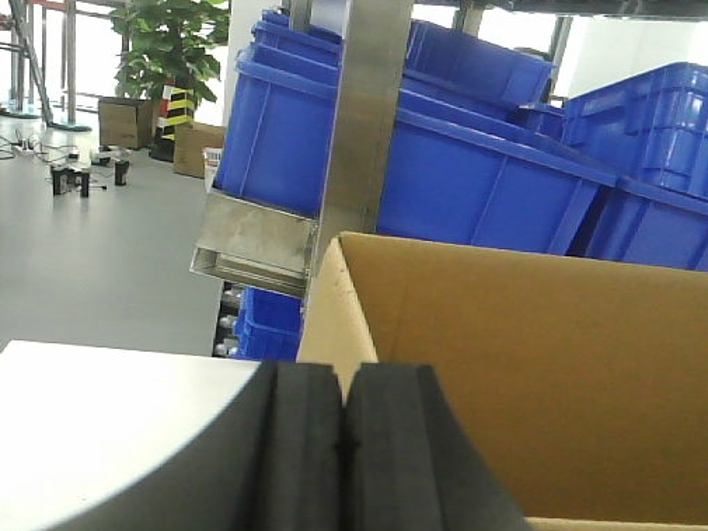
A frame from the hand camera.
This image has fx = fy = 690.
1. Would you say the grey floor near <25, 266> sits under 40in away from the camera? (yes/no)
no
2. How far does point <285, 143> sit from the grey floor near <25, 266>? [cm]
223.2cm
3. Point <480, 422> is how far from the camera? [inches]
20.1in
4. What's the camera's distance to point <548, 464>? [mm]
529mm
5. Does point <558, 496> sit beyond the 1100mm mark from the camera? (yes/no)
no
